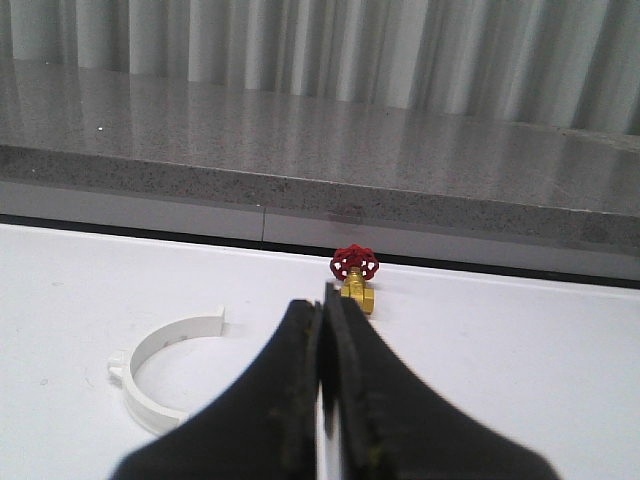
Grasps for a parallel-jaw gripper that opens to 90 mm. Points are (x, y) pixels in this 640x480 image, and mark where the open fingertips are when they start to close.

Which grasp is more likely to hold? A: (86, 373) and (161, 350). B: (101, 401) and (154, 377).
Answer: B

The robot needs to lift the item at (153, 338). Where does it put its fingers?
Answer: [[99, 353], [159, 359]]

